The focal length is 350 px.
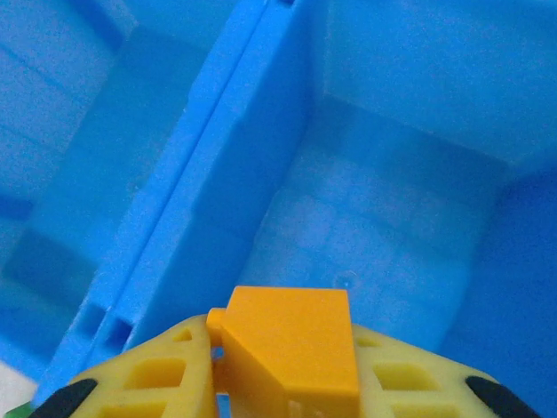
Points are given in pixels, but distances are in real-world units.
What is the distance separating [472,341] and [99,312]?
0.177 metres

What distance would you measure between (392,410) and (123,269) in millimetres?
93

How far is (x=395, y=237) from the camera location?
213mm

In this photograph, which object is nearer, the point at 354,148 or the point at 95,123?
the point at 354,148

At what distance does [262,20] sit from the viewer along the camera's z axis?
126mm

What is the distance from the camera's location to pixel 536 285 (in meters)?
0.156

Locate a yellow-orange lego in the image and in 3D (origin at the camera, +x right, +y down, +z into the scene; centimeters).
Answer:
(292,338), at (0.3, 2.7, 7.4)

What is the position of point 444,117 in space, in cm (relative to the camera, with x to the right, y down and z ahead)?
(9.2, -5.0, 19.3)

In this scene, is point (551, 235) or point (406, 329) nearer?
point (551, 235)

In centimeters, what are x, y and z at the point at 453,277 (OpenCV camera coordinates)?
(10.3, 4.0, 20.5)

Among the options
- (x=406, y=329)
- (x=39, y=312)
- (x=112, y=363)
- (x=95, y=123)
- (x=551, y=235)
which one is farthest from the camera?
(x=95, y=123)

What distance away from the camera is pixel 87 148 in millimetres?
245

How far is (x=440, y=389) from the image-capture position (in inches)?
2.38

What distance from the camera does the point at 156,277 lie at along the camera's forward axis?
114 mm

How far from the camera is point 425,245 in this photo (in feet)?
0.689

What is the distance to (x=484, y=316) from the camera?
0.591 feet

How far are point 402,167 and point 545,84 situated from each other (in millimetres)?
87

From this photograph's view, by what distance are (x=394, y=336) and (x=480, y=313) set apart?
0.047m
